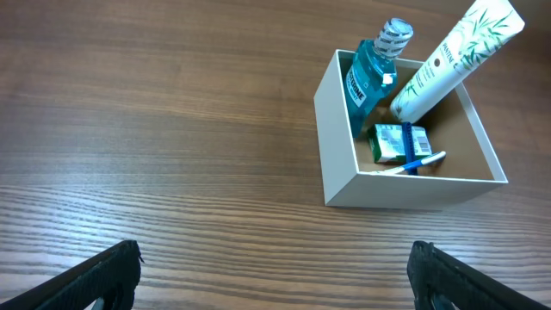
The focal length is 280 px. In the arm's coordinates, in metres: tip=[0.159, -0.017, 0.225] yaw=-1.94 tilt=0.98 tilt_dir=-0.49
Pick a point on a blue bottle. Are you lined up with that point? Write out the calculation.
Blue bottle: pixel (370, 78)
Spot straight below the gripper: (236, 293)
Error right in the picture ≈ 0.134 m
Error up in the picture ≈ 0.222 m
Picture right, in the arm's axes = (cos(yaw), sin(yaw)) = (cos(-1.94), sin(-1.94)) = (-0.361, -0.933)
Picture up, in the arm's axes = (-sin(yaw), cos(yaw)) = (0.933, -0.361)
Move = error right × picture right + error up × picture up = 0.134 × (-0.361, -0.933) + 0.222 × (0.933, -0.361) = (0.159, -0.205) m
Goal = tip + move = (0.159, -0.017) + (0.159, -0.205) = (0.318, -0.222) m
Distance to move = √(0.159² + (-0.205)²) = 0.259 m
Lined up (within 0.02 m)? 0.259 ≥ 0.02, so no
